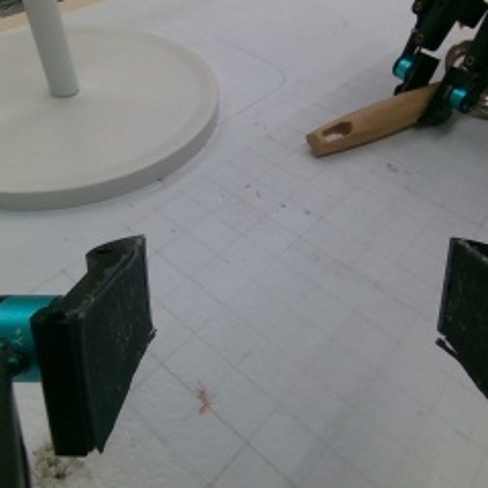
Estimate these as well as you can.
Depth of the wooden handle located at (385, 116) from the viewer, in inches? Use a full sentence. From where the picture was taken, the wooden handle located at (385, 116) is about 11.5 inches away.
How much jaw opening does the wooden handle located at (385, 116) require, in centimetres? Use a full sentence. Side to side, the width of the wooden handle located at (385, 116) is about 2.1 centimetres.
